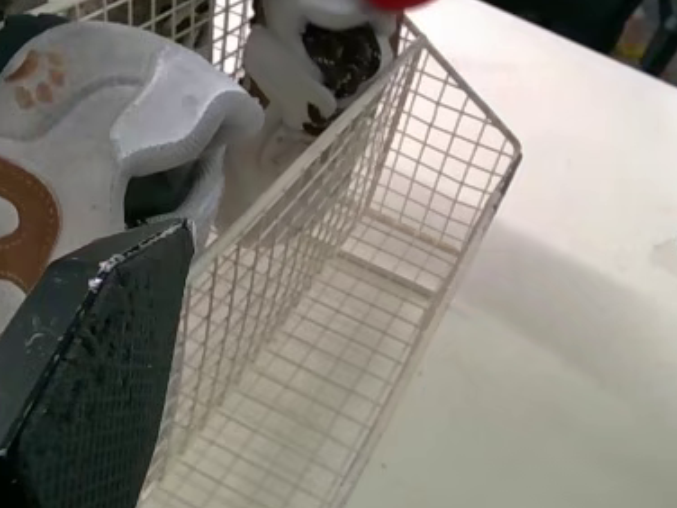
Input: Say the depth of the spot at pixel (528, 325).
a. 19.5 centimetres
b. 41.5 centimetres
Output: b
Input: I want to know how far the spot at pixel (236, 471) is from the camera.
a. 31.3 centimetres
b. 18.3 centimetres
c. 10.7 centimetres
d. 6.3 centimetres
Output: a
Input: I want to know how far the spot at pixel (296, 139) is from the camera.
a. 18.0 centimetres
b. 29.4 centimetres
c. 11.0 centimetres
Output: b
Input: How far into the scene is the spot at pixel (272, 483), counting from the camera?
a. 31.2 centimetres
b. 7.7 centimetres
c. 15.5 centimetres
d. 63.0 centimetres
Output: a
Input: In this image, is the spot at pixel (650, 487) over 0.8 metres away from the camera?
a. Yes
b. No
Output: b
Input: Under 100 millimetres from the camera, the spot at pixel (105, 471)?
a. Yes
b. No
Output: a
